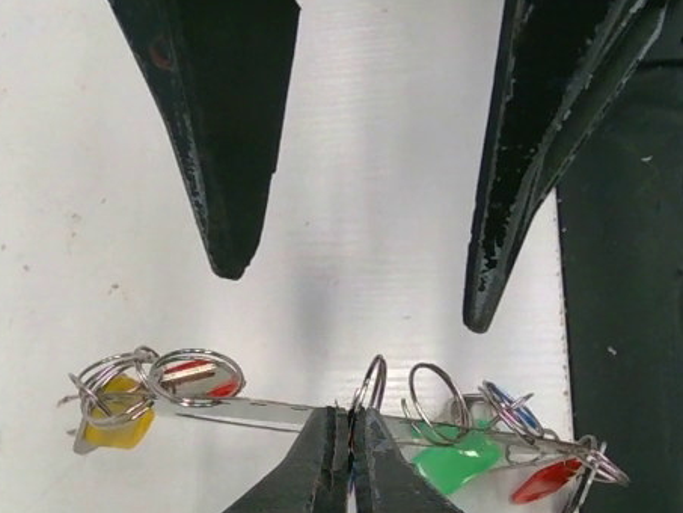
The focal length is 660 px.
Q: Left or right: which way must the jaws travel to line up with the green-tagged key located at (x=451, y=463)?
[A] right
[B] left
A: A
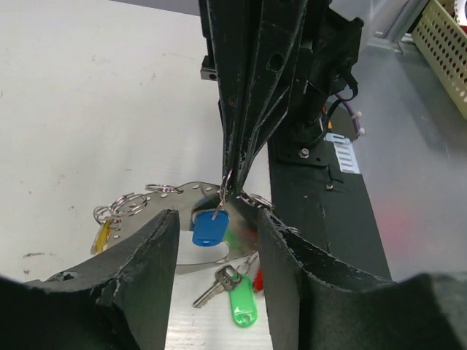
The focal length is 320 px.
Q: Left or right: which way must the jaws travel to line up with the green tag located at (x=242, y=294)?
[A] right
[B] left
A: A
